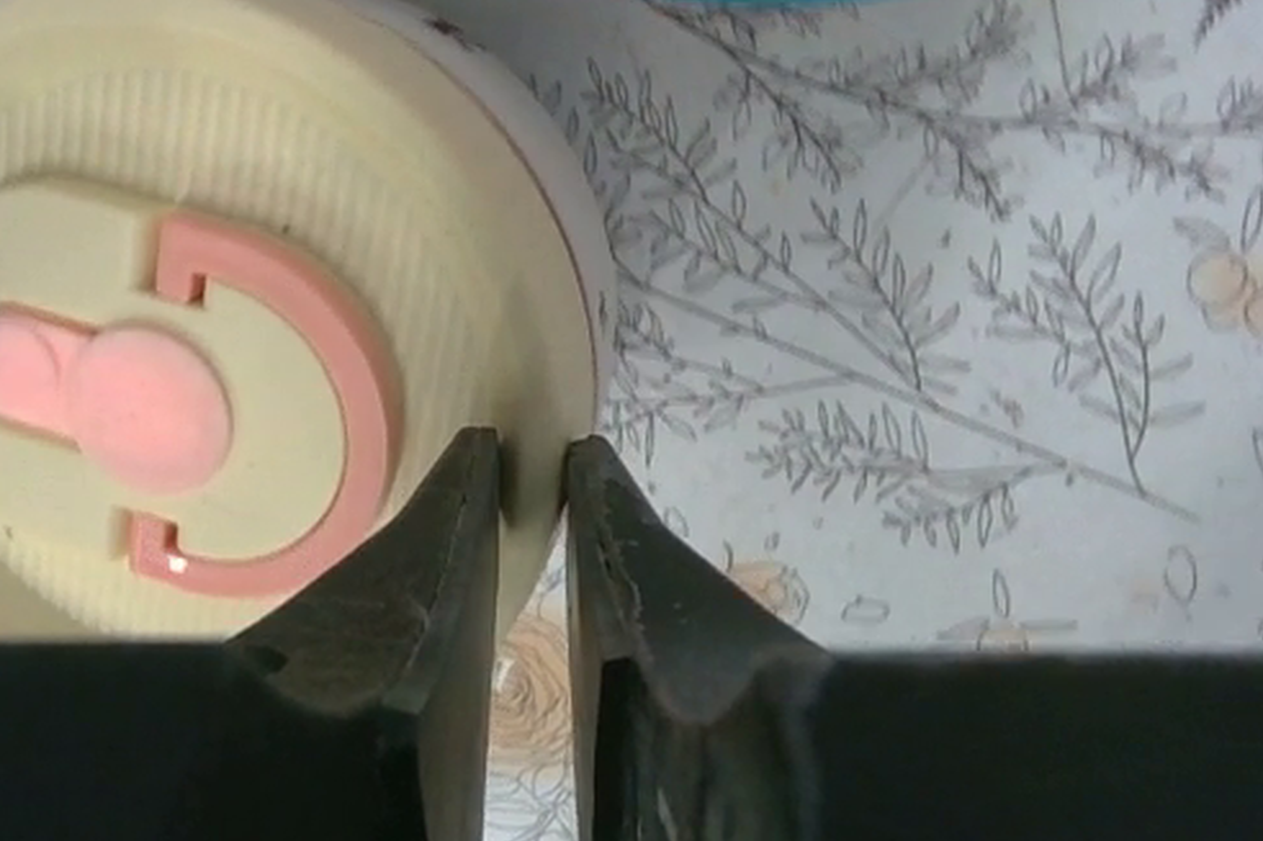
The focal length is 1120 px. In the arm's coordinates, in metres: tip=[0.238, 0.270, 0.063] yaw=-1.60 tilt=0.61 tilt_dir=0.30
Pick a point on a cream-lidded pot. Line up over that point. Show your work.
Cream-lidded pot: pixel (250, 201)
Spot straight below the gripper: (597, 348)
Error right in the image ≈ -0.036 m
Error up in the image ≈ 0.034 m
Image right, in the arm's axes = (cos(yaw), sin(yaw)) = (cos(-1.60), sin(-1.60)) = (-0.029, -1.000)
Image up, in the arm's axes = (-sin(yaw), cos(yaw)) = (1.000, -0.029)
Move = error right · image right + error up · image up = -0.036 · (-0.029, -1.000) + 0.034 · (1.000, -0.029) = (0.035, 0.035) m
Target = tip + move = (0.238, 0.270) + (0.035, 0.035) = (0.273, 0.305) m
Length of the move = √(0.035² + 0.035²) = 0.049 m
Already lined up (within 0.02 m)? 0.049 ≥ 0.02, so no
